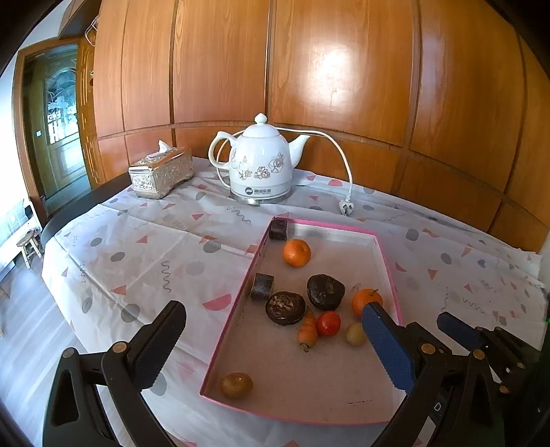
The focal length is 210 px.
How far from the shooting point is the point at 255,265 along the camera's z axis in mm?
281

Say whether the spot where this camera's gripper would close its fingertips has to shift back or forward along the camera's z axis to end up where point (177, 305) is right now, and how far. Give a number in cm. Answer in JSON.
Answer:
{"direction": "back", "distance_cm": 3.6}

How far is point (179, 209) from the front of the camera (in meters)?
0.444

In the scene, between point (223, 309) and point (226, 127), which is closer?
point (223, 309)

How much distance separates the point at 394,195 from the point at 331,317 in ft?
1.479

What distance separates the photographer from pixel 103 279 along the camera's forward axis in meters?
0.257

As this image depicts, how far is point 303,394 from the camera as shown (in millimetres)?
159

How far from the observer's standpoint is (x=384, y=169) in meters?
0.479

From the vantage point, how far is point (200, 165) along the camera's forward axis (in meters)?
0.654

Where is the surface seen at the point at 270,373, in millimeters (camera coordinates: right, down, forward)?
(-3, 132, 177)

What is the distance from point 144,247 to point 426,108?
696 mm

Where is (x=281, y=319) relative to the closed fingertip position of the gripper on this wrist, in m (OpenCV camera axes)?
(0.009, 0.052, 0.083)

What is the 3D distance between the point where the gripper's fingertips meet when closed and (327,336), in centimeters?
11.4

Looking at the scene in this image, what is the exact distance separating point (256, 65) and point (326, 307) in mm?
605

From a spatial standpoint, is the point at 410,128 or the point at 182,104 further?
the point at 182,104

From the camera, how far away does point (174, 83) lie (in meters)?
0.534

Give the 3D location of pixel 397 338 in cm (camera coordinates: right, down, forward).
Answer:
(4.8, 3.9, 6.5)

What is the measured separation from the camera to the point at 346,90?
0.404 meters

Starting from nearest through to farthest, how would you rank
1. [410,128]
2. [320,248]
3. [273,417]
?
[273,417] → [320,248] → [410,128]

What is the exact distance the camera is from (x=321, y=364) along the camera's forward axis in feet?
0.609

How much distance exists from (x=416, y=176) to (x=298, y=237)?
0.385m

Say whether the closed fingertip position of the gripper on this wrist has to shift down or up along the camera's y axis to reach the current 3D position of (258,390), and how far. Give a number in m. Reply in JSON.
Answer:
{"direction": "down", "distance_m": 0.108}

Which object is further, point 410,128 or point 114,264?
point 410,128

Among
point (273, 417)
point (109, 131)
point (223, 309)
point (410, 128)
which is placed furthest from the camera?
point (109, 131)

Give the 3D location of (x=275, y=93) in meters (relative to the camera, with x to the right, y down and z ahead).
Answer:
(0.007, -0.392, 0.472)

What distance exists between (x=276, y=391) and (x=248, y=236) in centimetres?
25.4

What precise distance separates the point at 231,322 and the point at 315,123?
503 mm
